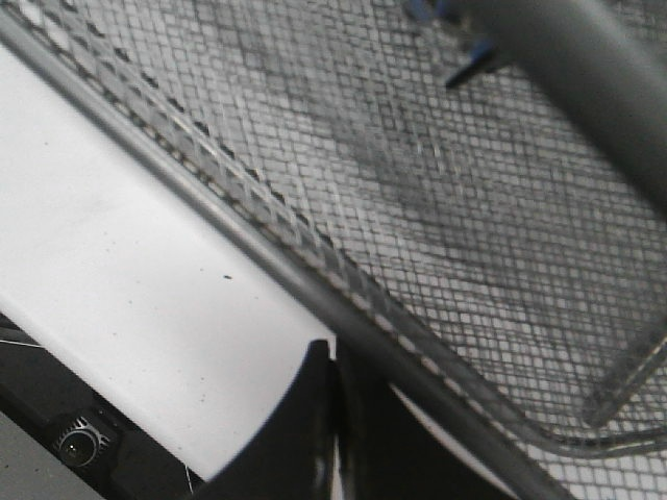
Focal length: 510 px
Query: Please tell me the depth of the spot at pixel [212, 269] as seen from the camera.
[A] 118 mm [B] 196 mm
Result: B
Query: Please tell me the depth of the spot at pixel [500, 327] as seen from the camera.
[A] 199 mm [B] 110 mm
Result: A
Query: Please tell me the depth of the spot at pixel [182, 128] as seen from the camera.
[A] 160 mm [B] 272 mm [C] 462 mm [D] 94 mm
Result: A
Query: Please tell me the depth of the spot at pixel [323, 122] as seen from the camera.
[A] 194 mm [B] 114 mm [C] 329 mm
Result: A
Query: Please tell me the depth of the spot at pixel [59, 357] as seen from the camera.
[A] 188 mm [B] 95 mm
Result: A
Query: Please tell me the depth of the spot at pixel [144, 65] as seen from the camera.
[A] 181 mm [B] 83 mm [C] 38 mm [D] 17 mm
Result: A
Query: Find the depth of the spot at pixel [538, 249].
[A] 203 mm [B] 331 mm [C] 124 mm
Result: A
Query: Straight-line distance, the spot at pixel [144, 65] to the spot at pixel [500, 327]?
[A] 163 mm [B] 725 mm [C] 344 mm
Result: A
